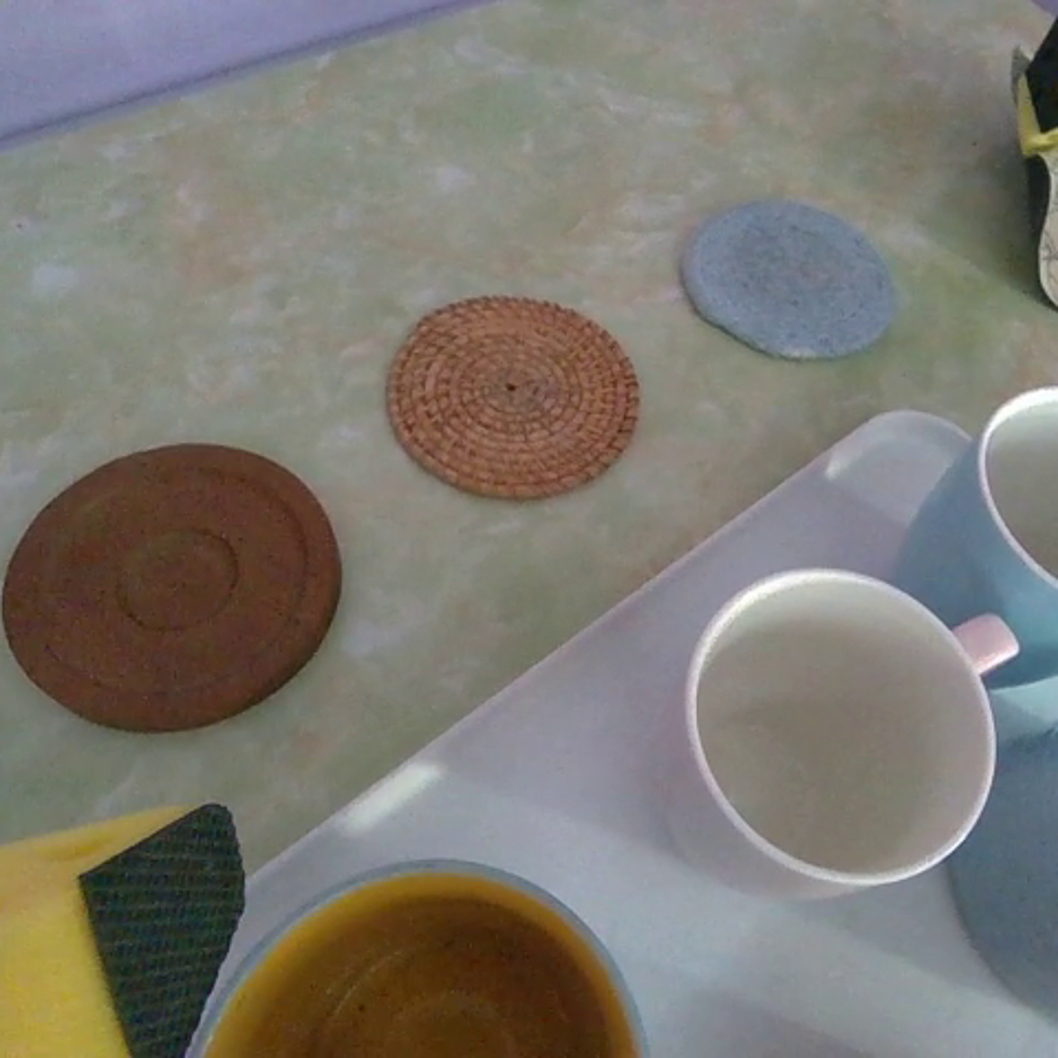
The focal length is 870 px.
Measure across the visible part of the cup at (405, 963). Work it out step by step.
True span ≈ 6.7 cm
Edge pixels: (256, 963), (609, 963)
Apparent span = 609 - 256 = 353 px
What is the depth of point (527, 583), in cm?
33.6
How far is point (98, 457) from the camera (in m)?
0.333
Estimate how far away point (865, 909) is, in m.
0.294
